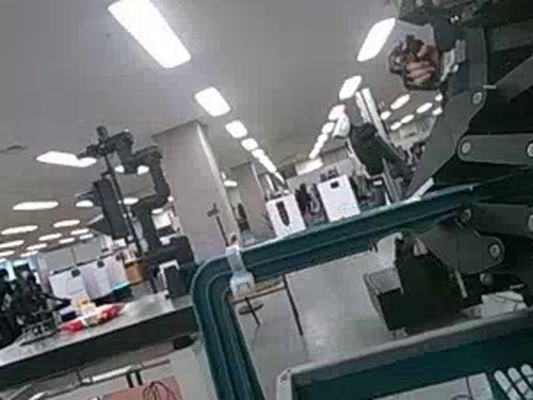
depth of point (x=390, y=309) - 2.39 metres
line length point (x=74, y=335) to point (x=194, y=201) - 3.75 metres
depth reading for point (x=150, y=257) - 1.69 metres
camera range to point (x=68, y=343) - 1.45 metres
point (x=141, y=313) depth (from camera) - 1.56 metres
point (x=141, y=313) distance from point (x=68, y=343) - 0.29 metres
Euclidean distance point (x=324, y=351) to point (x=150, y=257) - 1.59 metres
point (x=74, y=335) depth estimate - 1.59 metres
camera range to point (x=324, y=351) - 2.73 metres
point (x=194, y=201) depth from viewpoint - 5.29 metres
